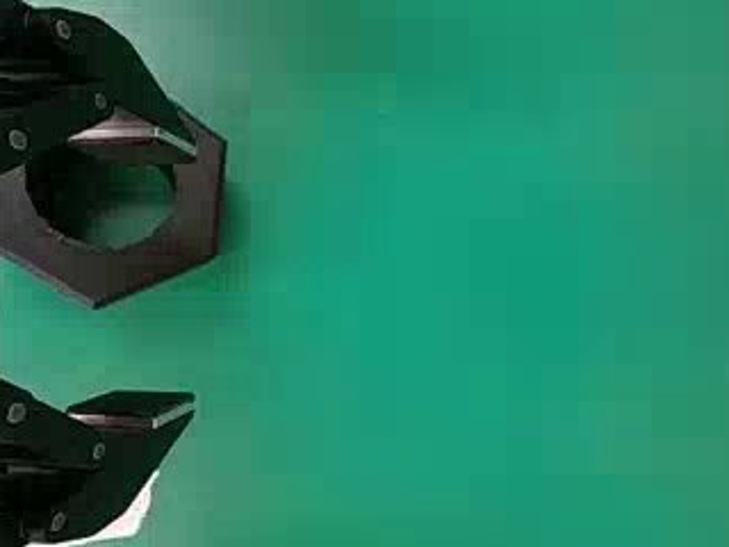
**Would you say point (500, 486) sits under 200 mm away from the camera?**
no

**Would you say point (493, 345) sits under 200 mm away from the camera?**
no

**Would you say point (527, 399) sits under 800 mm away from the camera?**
yes

